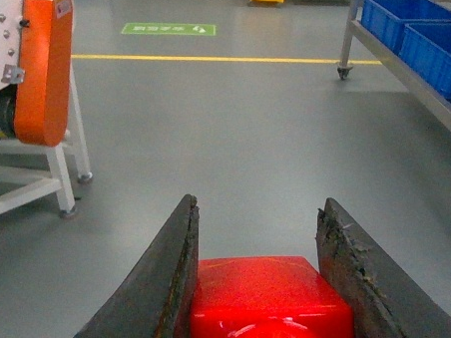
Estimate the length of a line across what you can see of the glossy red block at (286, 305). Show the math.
Real size ≈ 3.1 cm
Edge pixels: (193, 305), (347, 305)
Apparent size = 347 − 193 = 154 px
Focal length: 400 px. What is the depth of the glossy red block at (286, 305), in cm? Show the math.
Depth = focal length × real size ÷ apparent size = 400 × 3.1 ÷ 154 = 8.1 cm
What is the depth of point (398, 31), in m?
1.89
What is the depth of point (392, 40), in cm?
194.5
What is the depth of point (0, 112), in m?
1.10
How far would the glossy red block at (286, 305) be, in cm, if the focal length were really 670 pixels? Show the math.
Depth = focal length × real size ÷ apparent size = 670 × 3.1 ÷ 154 = 13.5 cm
